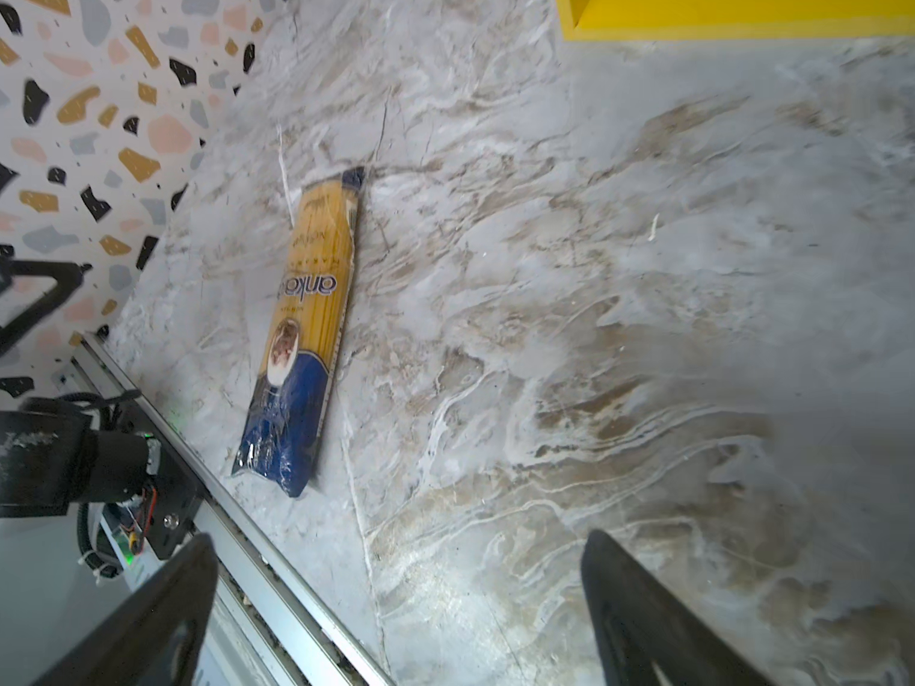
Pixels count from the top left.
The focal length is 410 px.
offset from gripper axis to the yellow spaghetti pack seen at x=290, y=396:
Left 3.3 in; down 4.3 in
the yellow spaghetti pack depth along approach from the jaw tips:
8.0 in
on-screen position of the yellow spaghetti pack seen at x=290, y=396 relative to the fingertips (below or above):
Above
